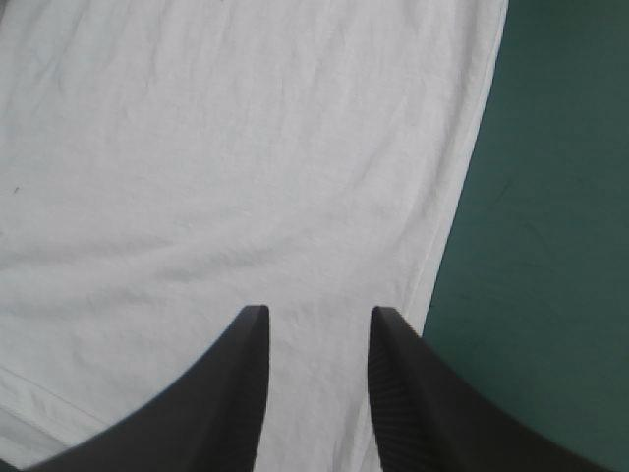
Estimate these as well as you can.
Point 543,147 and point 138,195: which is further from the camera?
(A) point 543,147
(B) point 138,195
B
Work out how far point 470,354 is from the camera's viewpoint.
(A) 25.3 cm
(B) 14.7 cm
A
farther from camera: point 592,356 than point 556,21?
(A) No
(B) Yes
A
